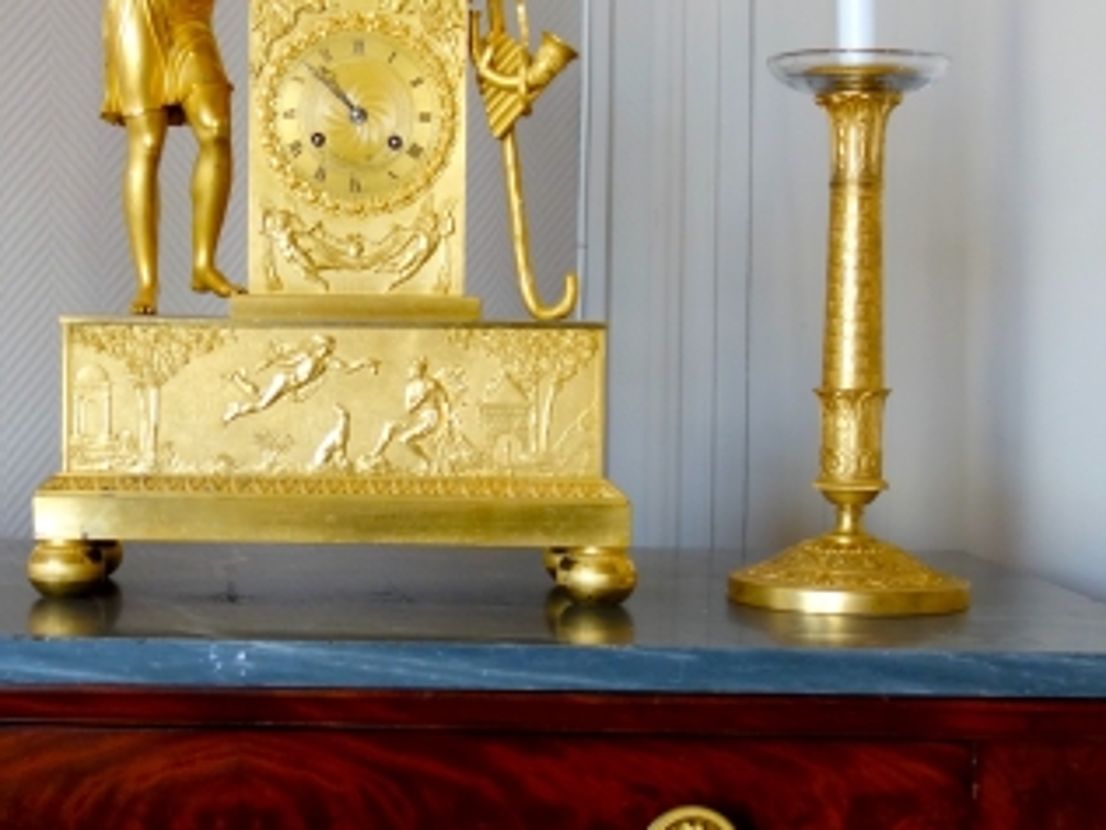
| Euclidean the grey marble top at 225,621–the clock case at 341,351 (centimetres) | 16 |
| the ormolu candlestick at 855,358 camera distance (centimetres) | 152 |
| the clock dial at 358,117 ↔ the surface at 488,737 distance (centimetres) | 35 |
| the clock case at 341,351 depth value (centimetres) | 150 |
